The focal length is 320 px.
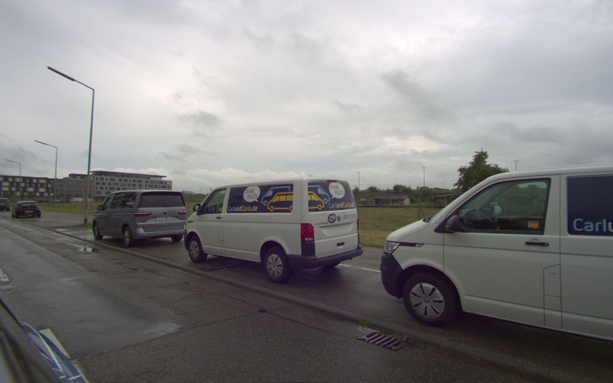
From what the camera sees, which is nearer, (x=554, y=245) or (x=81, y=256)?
(x=554, y=245)

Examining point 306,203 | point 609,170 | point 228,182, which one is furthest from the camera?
point 228,182

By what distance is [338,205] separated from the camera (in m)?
6.16

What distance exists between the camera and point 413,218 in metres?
4.79

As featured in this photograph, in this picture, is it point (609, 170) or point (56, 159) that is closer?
point (609, 170)

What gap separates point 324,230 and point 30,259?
751 centimetres

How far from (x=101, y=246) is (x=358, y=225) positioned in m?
9.37

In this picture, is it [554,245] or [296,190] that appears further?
[296,190]

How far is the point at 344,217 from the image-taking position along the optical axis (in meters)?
6.23

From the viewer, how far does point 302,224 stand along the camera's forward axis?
18.3 feet

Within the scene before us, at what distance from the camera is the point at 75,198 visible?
49.1 meters

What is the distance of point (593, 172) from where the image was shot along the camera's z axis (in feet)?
10.1

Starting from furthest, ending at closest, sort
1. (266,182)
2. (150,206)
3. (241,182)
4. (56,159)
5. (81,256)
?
(56,159)
(150,206)
(81,256)
(241,182)
(266,182)

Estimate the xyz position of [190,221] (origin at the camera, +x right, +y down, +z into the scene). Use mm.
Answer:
(-2849, 774, 8125)

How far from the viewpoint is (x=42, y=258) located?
319 inches

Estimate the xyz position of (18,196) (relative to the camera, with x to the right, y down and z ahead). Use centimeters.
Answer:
(-5505, 106, 6184)

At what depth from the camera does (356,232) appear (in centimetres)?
655

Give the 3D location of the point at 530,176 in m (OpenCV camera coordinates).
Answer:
(2.50, -0.14, 3.47)

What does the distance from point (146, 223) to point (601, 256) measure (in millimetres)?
10884

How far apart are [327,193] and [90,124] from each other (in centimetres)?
1972

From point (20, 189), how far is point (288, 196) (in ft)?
258

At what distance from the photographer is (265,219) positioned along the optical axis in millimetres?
6186

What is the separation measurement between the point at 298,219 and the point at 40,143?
49.3 meters
